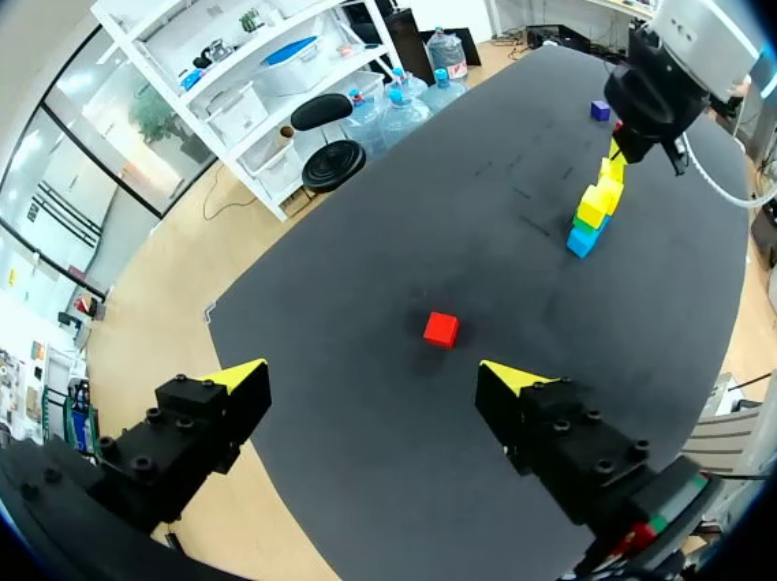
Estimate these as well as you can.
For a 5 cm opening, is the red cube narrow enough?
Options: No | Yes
Yes
